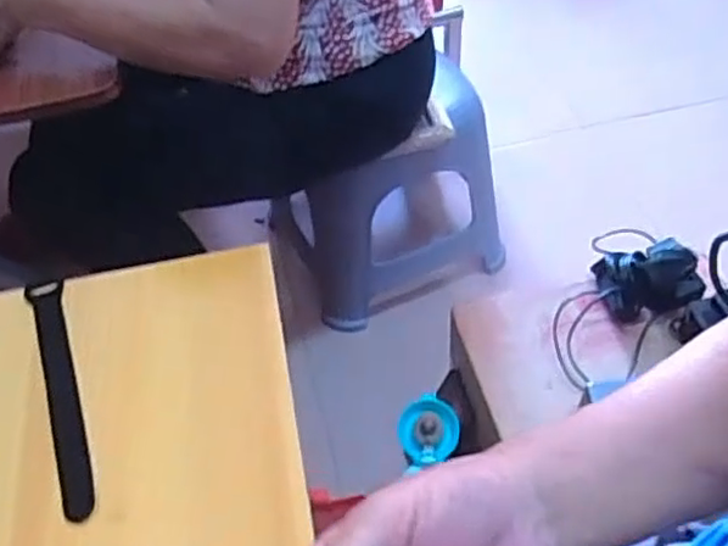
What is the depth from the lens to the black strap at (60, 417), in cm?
50.3
